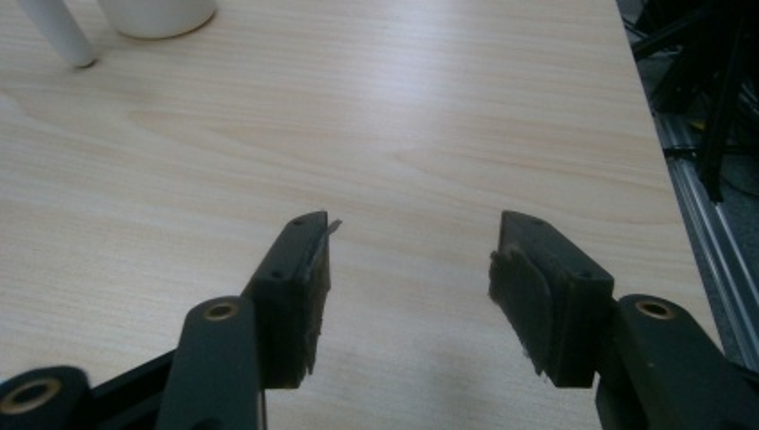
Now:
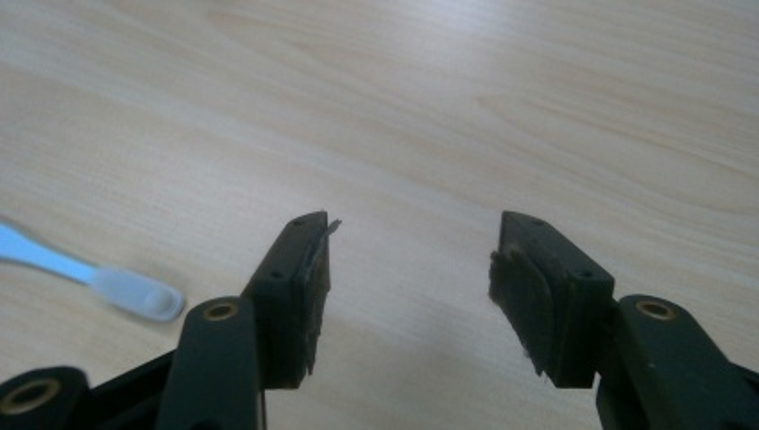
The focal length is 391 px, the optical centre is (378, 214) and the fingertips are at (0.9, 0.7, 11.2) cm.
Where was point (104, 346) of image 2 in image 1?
out of view
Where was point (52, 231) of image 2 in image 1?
out of view
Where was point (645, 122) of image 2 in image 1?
[552, 155]
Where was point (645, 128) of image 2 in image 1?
[553, 159]
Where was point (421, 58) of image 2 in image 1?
[335, 126]
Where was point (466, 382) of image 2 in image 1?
out of view
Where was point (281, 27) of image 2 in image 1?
[201, 117]
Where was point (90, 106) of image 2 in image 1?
out of view
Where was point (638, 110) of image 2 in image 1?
[543, 145]
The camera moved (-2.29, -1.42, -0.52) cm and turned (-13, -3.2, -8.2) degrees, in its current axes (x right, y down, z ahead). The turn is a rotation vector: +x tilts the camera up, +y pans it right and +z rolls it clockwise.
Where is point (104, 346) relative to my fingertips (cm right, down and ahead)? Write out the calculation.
Match in image 1: out of view, so can't triangulate
Estimated depth ≈ 13.9 cm
Right of the camera ≈ -9.9 cm
Down from the camera ≈ 4.8 cm
From the fingertips = (right, down, depth) − fingertips = (-9.9, 4.8, 13.9) − (0.9, 0.7, 11.2) = (-10.8, 4.1, 2.7) cm
Would closing now pinch that exact spot? no
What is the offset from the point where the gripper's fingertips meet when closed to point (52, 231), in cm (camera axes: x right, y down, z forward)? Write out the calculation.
Match in image 1: out of view, so can't triangulate
Estimated depth ≈ 15.7 cm
Right of the camera ≈ -13.3 cm
Down from the camera ≈ 0.7 cm
From the fingertips = (right, down, depth) − fingertips = (-13.3, 0.7, 15.7) − (0.9, 0.7, 11.2) = (-14.2, 0.0, 4.5) cm
Would closing now pinch that exact spot? no
